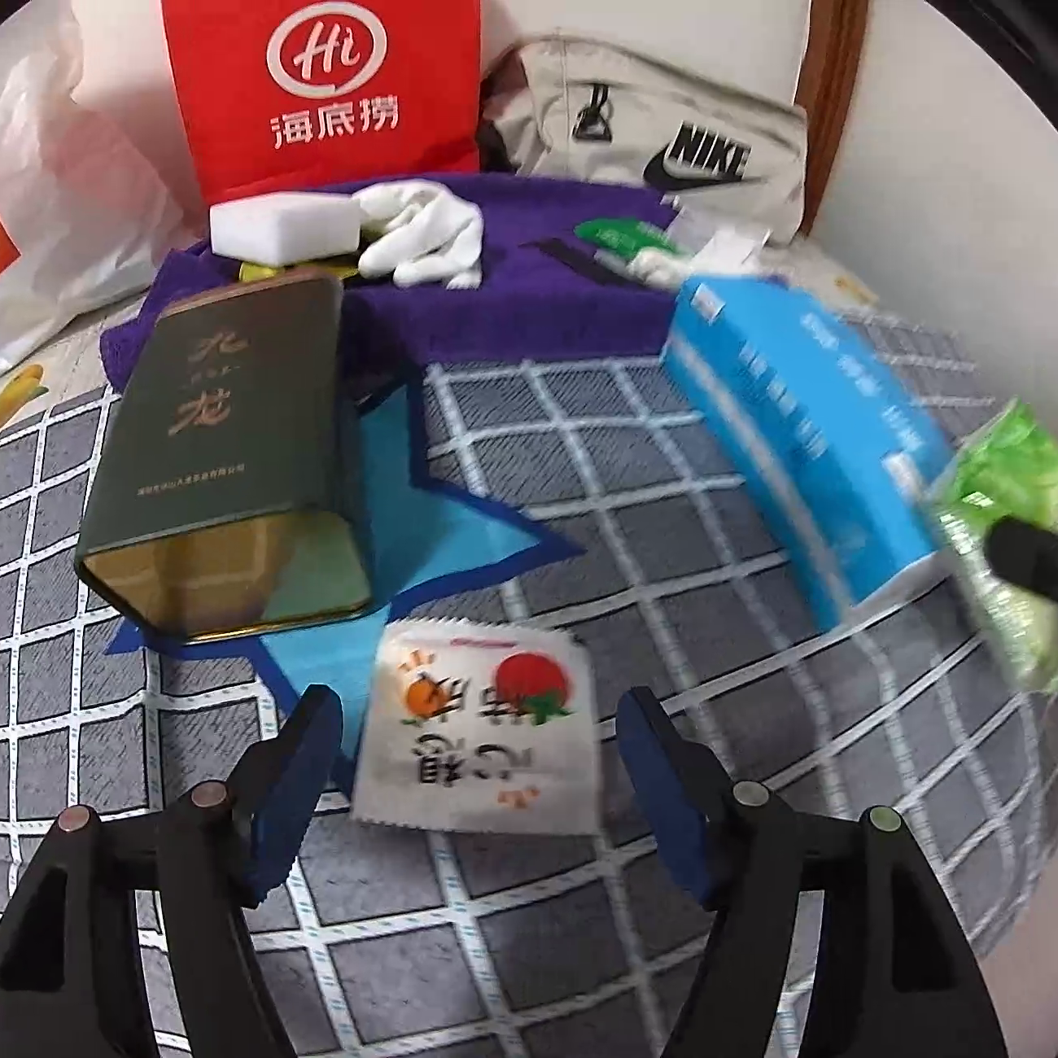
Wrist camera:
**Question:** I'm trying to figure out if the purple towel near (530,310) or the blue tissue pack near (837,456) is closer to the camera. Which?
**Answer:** the blue tissue pack

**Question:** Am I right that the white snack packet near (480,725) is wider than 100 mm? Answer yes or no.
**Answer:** no

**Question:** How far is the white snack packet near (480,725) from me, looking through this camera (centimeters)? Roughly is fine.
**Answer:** 14 cm

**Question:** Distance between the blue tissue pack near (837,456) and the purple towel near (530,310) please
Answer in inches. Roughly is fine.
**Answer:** 5 in

